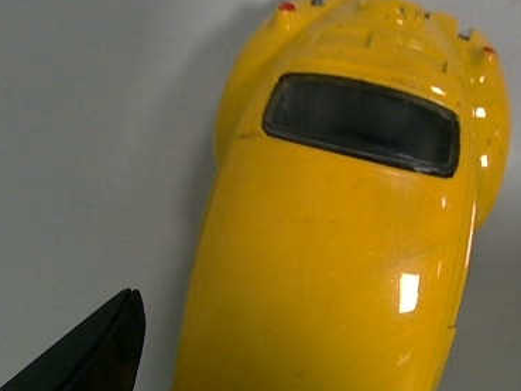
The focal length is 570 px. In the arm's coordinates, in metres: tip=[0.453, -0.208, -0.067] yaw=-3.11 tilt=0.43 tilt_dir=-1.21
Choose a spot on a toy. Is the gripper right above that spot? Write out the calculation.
Toy: pixel (348, 266)
Spot straight below the gripper: (360, 293)
Error right in the picture ~ -0.001 m
Error up in the picture ~ 0.014 m
Picture right, in the arm's axes = (cos(yaw), sin(yaw)) = (cos(-3.11), sin(-3.11)) = (-1.000, -0.032)
Picture up, in the arm's axes = (-sin(yaw), cos(yaw)) = (0.032, -1.000)
Move = error right * picture right + error up * picture up = -0.001 * (-1.000, -0.032) + 0.014 * (0.032, -1.000) = (0.001, -0.014) m
New position = tip + move = (0.453, -0.208) + (0.001, -0.014) = (0.454, -0.222) m
Length of the move = sqrt(0.001**2 + (-0.014)**2) = 0.014 m
Lined up (within 0.02 m)? 0.014 < 0.02, so yes
